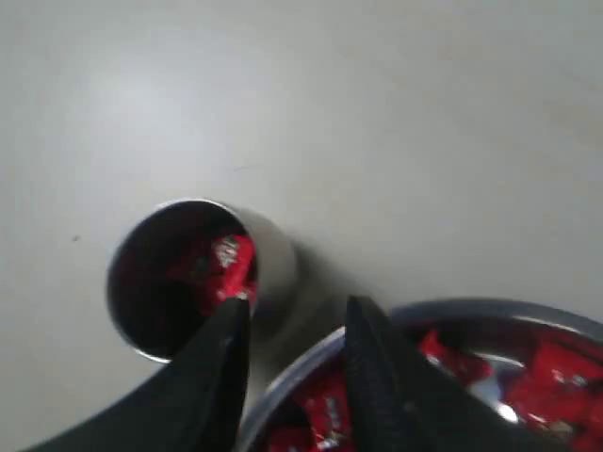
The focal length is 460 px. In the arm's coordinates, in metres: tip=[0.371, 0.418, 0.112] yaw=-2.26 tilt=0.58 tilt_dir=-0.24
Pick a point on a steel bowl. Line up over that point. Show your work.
Steel bowl: pixel (499, 330)
Where the gripper would land: (360, 305)
Gap right in the image ~ 0.063 m
Gap up in the image ~ -0.007 m
Image right, in the arm's axes = (cos(yaw), sin(yaw)) = (cos(-2.26), sin(-2.26)) = (-0.636, -0.772)
Image up, in the arm's axes = (-sin(yaw), cos(yaw)) = (0.772, -0.636)
Move = gap right * image right + gap up * image up = 0.063 * (-0.636, -0.772) + (-0.007) * (0.772, -0.636) = (-0.045, -0.044) m
Goal = tip + move = (0.371, 0.418) + (-0.045, -0.044) = (0.326, 0.374) m
Length of the move = sqrt((-0.045)**2 + (-0.044)**2) = 0.063 m
Lined up to begin with (within 0.02 m)? 0.063 >= 0.02, so no
